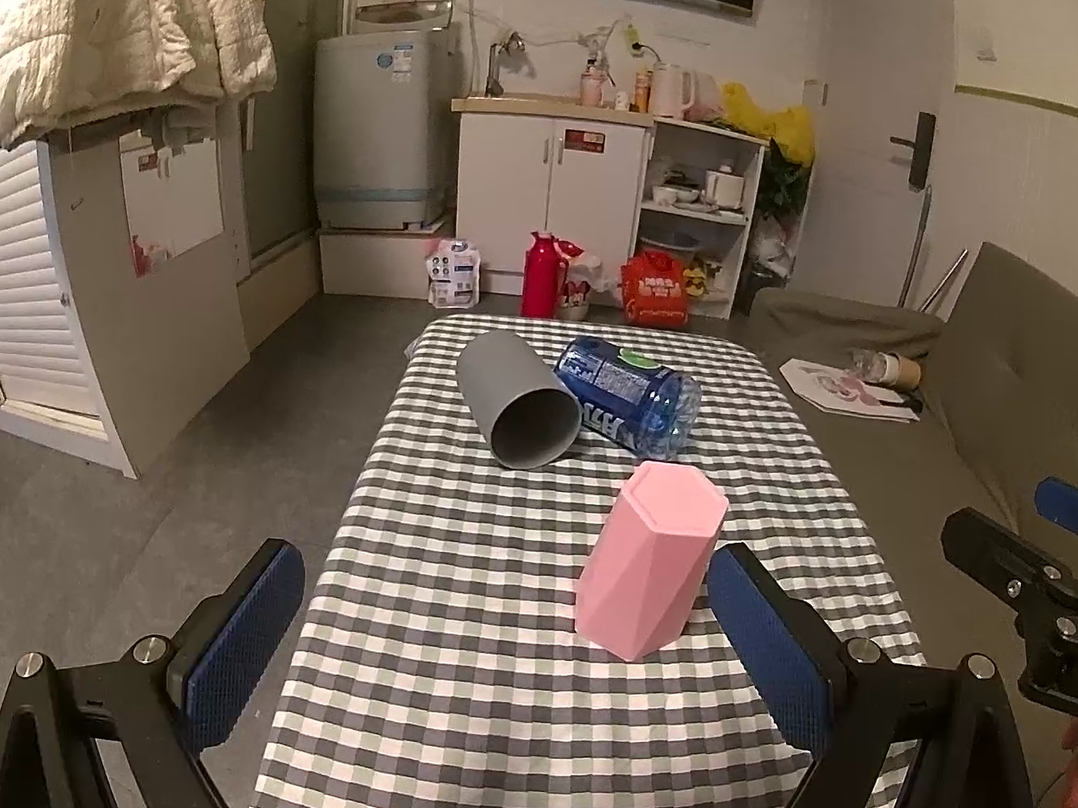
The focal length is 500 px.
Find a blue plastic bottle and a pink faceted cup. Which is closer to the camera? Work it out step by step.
Blue plastic bottle: pixel (627, 398), depth ≈ 36.4 cm
Pink faceted cup: pixel (646, 561), depth ≈ 20.6 cm
Depths: 20.6 < 36.4
Answer: pink faceted cup
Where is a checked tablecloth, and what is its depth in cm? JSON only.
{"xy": [490, 698], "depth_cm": 21.8}
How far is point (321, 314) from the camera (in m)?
1.79
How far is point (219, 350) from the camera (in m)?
1.29
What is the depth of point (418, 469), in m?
0.36
